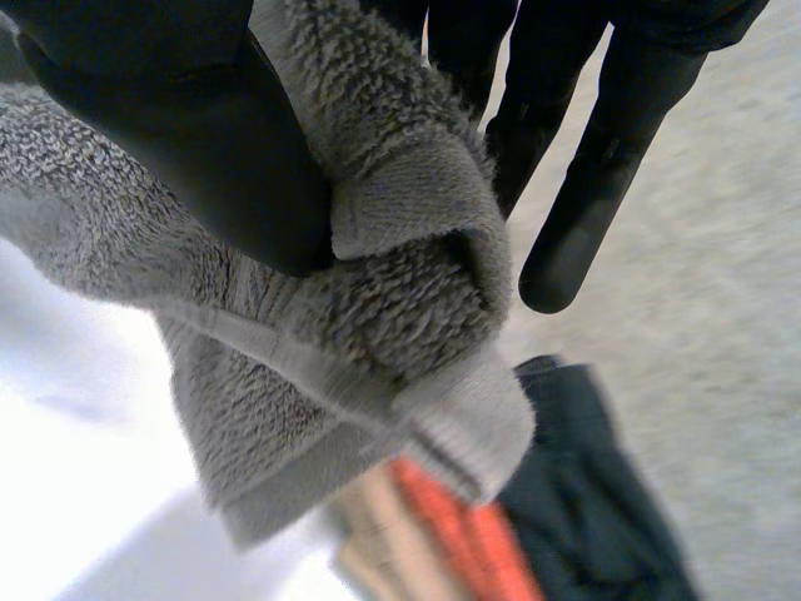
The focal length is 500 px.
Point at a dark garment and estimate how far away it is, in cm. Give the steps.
Position in the image: (593, 535)
Edge pixels: (514, 529), (632, 470)
Size in pixels = √((632 − 514)² + (529 − 470)²) = 132 px
True size ≈ 7.9 cm
Depth = focal length × true size ÷ size in pixels = 500 × 7.9 ÷ 132 = 29.9 cm
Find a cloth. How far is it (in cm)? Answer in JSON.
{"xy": [477, 539], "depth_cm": 29.5}
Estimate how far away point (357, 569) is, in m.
0.335
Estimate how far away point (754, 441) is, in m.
0.615
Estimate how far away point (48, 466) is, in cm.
28.5
